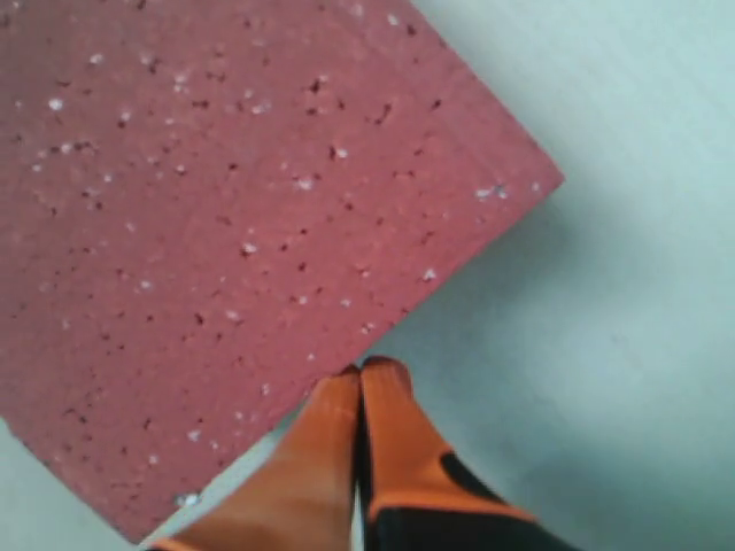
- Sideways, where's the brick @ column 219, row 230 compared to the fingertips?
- Left: 2.6 cm.
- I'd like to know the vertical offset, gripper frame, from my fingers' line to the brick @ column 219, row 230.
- Up: 3.9 cm.
